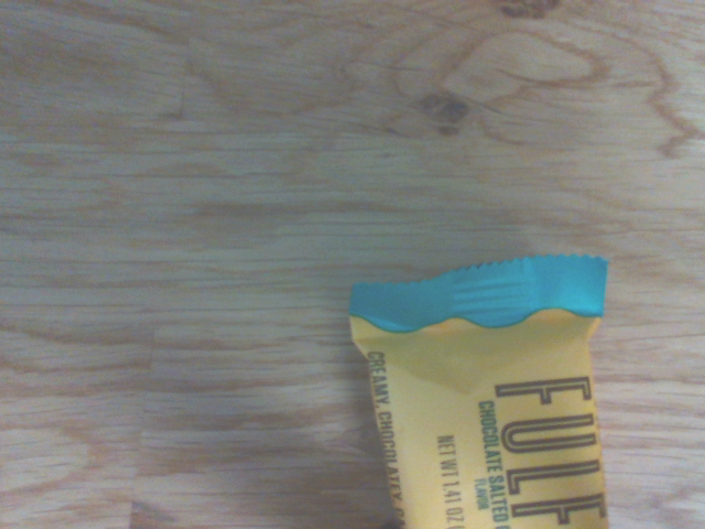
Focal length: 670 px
Does point <628, 236> lie beyond 100 millimeters of the camera? True or false?
true

Find the depth of point <104, 106>.
about 167 millimeters

Give the depth of point <75, 368> relative to the camera.
about 158 millimeters

Please determine how far apart point <636, 368> and point <564, 499> are.
about 41 millimeters

